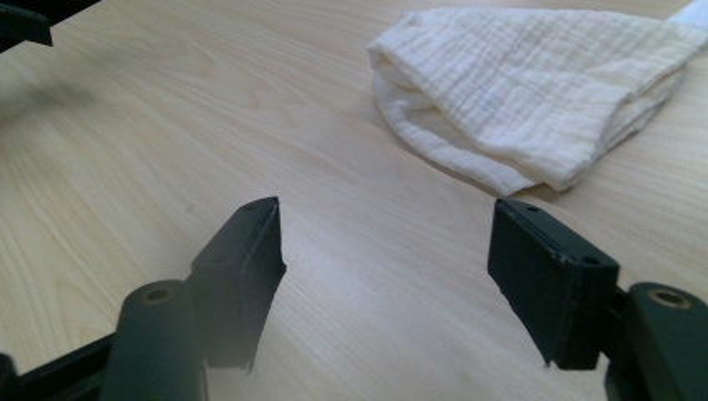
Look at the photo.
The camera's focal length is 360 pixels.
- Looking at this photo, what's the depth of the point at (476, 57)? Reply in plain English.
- 211 millimeters from the camera.
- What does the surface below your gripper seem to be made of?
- It seems to be made of light wood or a wood-look laminate.
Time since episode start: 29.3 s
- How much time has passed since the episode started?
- 29.3 seconds have passed since the episode started.
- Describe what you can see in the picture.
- Two dark gripper fingers are spread apart over a pale wood-grain surface, with a cream-white textured cloth lying near the top right.
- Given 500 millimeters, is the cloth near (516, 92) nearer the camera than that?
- yes
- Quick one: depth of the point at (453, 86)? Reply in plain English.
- About 200 millimeters.
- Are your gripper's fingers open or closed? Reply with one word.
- Open
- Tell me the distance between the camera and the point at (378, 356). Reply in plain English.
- Looks like 155 millimeters.
